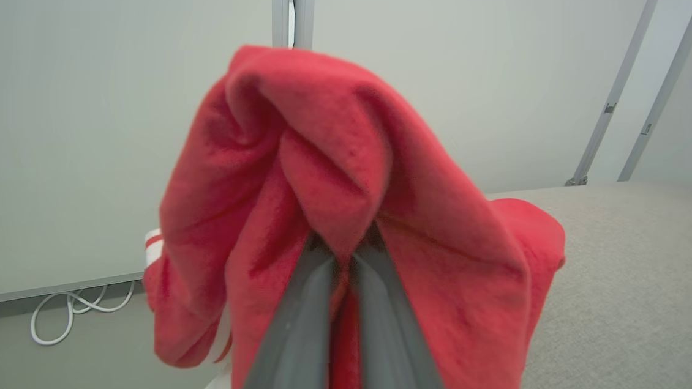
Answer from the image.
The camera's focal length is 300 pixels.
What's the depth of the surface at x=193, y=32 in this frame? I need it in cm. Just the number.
51.5
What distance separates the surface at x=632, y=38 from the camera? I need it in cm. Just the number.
93.1
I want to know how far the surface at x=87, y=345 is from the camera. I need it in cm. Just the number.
59.3
